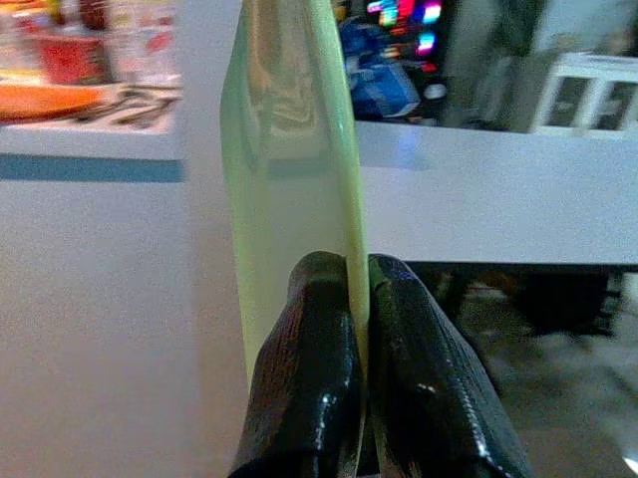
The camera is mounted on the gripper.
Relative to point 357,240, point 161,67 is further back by 737 mm.
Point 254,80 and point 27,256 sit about 612 mm from each other.
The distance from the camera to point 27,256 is 599 mm.
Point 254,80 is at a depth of 152 mm.
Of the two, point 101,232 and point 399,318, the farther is point 101,232.
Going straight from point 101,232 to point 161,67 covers 401 mm.
